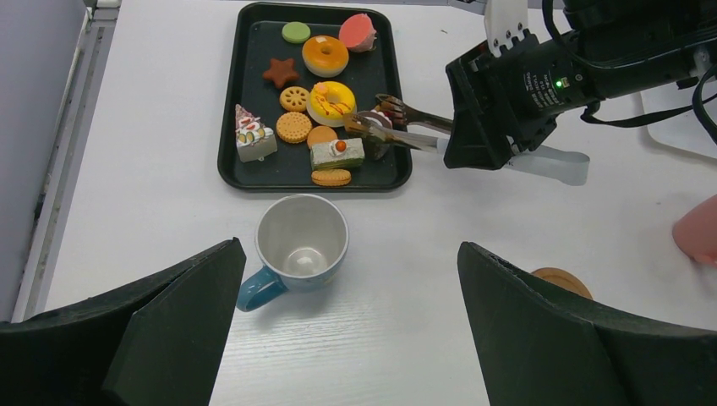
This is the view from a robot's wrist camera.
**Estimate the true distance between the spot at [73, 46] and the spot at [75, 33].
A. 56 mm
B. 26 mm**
B

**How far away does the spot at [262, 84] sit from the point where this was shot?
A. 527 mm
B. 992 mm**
A

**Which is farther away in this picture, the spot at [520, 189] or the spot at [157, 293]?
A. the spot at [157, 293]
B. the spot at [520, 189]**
B

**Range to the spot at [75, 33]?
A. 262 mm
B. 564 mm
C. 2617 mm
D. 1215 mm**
B

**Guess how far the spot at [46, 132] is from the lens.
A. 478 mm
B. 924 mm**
A

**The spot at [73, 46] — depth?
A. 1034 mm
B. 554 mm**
B

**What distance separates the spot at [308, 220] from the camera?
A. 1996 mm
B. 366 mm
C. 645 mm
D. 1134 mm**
B

